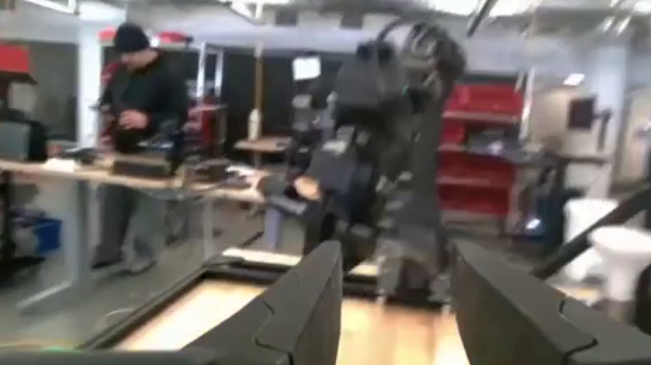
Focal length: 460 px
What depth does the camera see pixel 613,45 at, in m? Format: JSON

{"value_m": 4.1}

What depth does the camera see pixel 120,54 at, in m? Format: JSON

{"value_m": 2.5}

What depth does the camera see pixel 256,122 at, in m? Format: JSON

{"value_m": 4.9}

